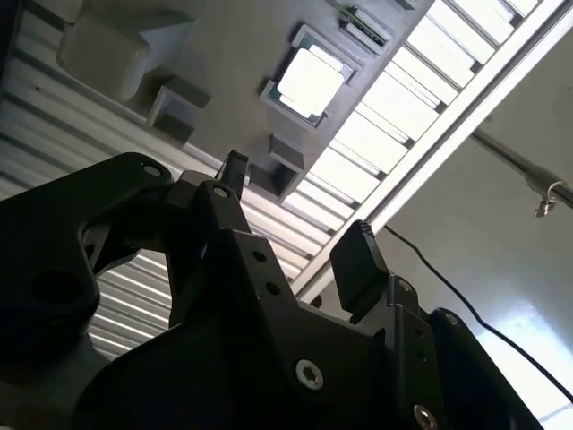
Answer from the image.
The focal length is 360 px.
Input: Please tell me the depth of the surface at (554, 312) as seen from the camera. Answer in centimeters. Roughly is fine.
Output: Maybe 165 centimeters.
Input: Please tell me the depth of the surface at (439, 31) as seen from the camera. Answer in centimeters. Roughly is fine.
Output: Maybe 28 centimeters.
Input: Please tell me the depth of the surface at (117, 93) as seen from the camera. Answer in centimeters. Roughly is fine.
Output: Maybe 16 centimeters.
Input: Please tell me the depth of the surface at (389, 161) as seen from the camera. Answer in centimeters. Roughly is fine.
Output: Maybe 34 centimeters.
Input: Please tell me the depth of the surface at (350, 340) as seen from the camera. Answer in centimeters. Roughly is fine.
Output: Maybe 8 centimeters.
